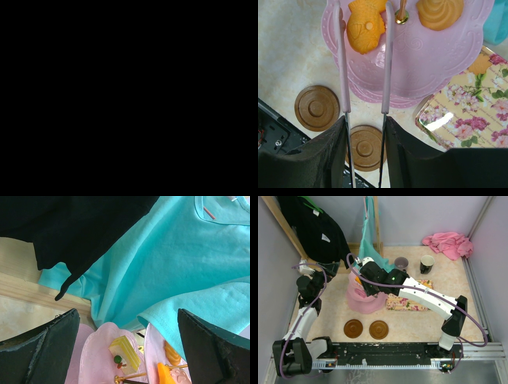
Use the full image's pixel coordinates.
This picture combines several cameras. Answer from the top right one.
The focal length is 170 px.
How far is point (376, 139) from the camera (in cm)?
38.6
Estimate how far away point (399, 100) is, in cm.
36.2
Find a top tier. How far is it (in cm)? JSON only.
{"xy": [424, 59], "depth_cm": 16.7}
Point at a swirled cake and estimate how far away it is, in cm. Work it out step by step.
Location: (440, 11)
Endpoints: (418, 15), (460, 15)
Size in the image = 460 - 418 = 42 px
Actual size ~ 3.8 cm
Depth = focal length * actual size / size in the image = 170 * 3.8 / 42 = 15.4 cm
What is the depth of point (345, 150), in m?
0.119
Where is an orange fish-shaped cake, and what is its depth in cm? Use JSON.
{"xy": [364, 25], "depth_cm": 15.4}
